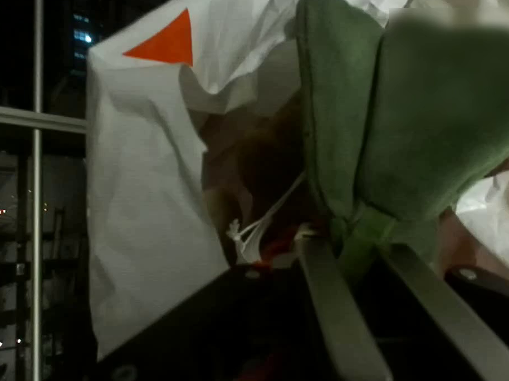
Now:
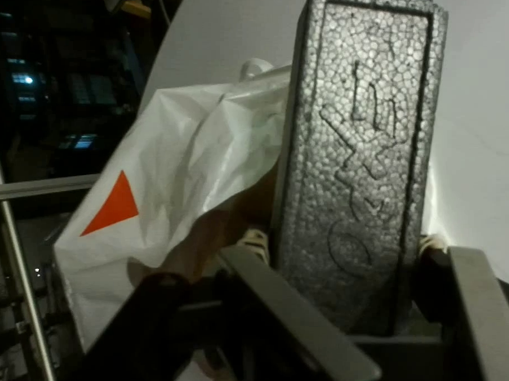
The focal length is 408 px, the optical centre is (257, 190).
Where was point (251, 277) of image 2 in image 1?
on the gripper
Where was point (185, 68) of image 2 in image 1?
out of view
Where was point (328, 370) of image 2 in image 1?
on the gripper
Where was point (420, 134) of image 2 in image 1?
out of view
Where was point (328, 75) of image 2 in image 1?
out of view
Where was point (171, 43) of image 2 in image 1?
out of view
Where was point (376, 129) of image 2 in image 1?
out of view
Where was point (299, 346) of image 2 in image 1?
on the gripper
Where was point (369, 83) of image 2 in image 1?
out of view
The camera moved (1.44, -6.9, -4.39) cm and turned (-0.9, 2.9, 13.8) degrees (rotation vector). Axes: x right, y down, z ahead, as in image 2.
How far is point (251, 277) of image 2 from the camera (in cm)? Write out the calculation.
In image 1: it moves with the camera, so can't triangulate
Depth by eye ≈ 11.1 cm
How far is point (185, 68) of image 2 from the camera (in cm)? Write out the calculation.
In image 1: out of view, so can't triangulate
Depth by eye ≈ 40.2 cm
